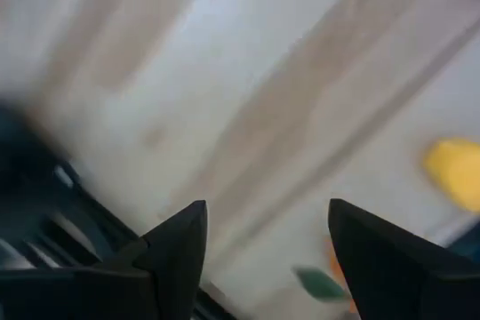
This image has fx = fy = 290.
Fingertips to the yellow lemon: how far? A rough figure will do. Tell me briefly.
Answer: Straight-line range from the fingertips to the yellow lemon: 8 inches.
